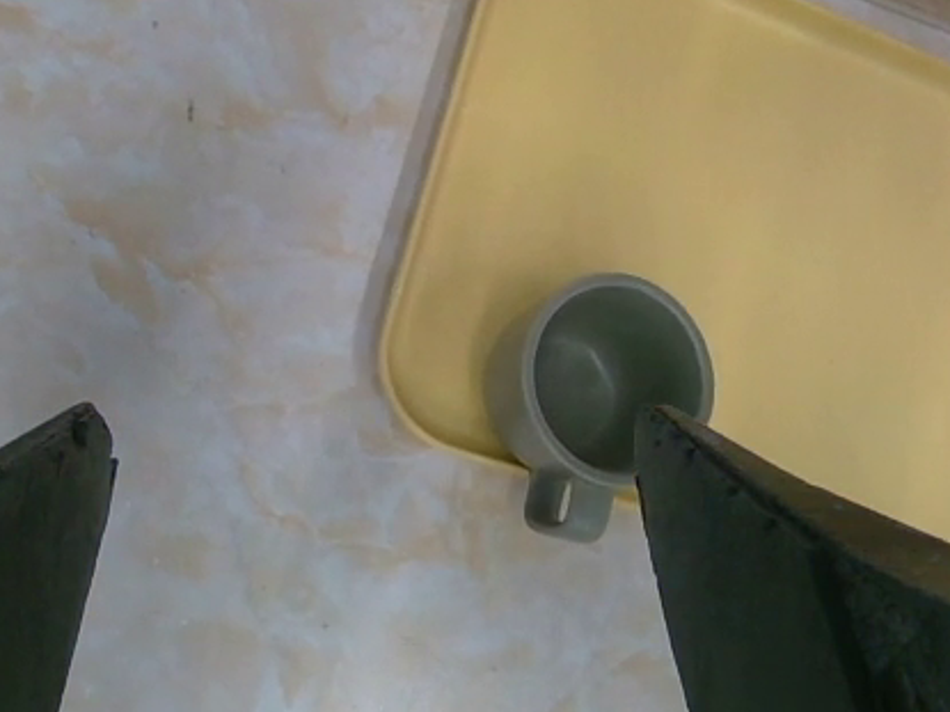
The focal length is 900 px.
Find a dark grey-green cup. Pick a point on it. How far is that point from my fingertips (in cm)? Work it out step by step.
Where the fingertips would meet: at (374, 430), depth ≈ 14.9 cm
Dark grey-green cup: at (612, 372), depth ≈ 32.2 cm
Forward = object depth - fingertip depth = 32.2 - 14.9 = 17.3 cm
Right of the fingertips ≈ 8.7 cm
Down from the fingertips ≈ 0.1 cm
Straight-line distance = sqrt(forward^2 + right^2 + down^2) = sqrt(17.3^2 + 8.7^2 + 0.1^2) = 19.4 cm
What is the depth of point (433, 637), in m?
0.310
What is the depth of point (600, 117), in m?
0.351
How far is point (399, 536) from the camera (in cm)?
31.2
